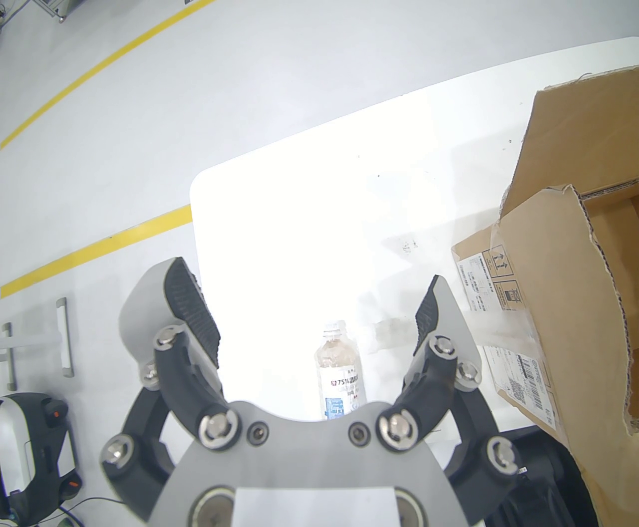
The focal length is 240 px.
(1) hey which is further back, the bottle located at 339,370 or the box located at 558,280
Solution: bottle
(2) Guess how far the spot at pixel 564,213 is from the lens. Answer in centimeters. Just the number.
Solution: 12
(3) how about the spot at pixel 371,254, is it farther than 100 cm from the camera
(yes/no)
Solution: no
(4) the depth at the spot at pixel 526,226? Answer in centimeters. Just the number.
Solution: 16
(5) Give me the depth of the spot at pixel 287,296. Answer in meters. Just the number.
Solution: 0.44
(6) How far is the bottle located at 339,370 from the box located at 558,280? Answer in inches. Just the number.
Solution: 11
